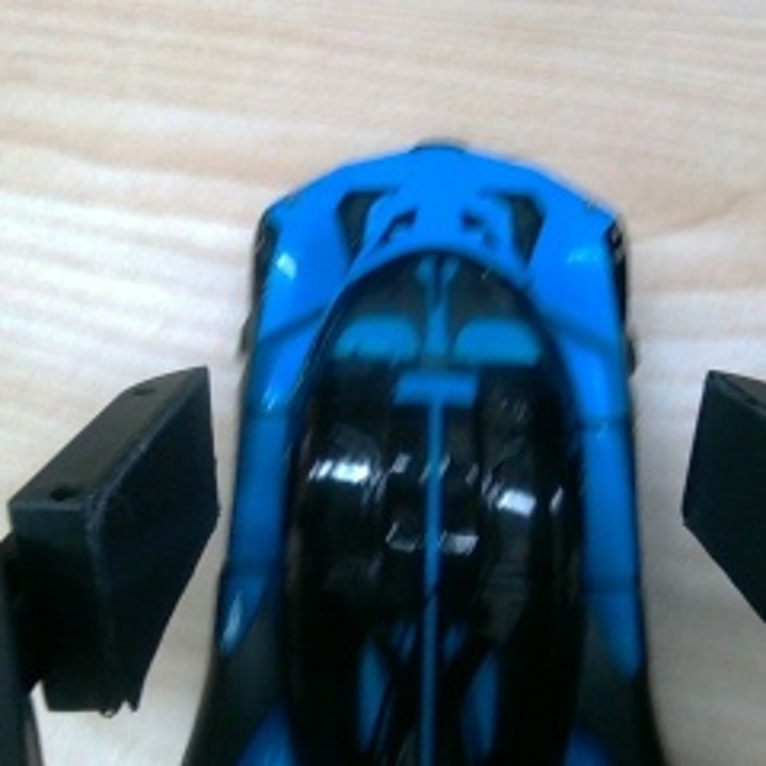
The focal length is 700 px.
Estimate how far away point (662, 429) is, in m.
0.134
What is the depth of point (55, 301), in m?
0.151
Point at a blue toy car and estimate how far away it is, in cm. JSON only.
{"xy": [432, 633], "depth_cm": 7.3}
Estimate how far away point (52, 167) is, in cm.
16.5
